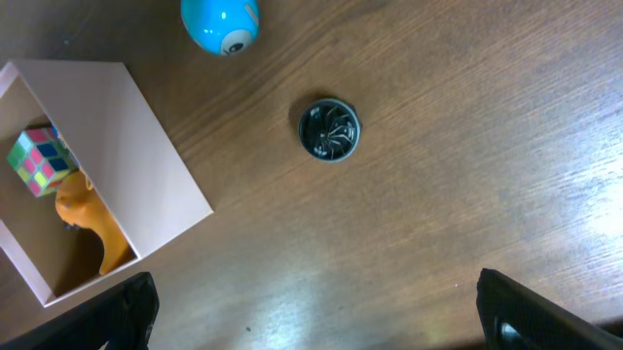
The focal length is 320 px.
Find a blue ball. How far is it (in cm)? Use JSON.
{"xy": [221, 20], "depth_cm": 23.1}
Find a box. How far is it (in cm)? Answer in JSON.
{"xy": [79, 93], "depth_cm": 27.2}
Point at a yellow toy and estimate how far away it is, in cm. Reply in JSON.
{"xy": [81, 208], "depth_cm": 31.1}
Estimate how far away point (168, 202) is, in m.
0.305
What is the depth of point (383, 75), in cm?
25.5
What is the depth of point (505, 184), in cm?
24.9
